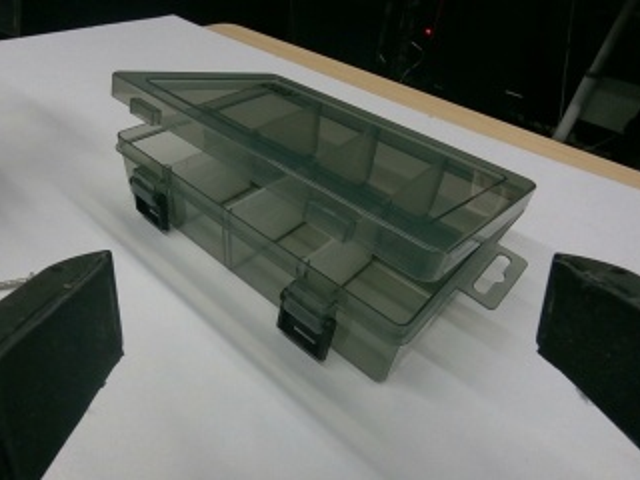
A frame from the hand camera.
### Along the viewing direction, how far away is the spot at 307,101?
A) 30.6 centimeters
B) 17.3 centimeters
A

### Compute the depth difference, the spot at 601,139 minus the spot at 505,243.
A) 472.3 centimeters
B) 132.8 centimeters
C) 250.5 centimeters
B

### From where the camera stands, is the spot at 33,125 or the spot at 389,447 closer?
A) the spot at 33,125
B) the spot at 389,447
B

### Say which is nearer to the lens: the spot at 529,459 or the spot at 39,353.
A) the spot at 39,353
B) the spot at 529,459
A

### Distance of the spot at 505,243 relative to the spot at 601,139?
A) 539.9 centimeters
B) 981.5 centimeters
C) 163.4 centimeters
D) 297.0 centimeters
C

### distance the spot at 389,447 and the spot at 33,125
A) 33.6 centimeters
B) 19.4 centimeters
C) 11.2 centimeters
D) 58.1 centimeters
A

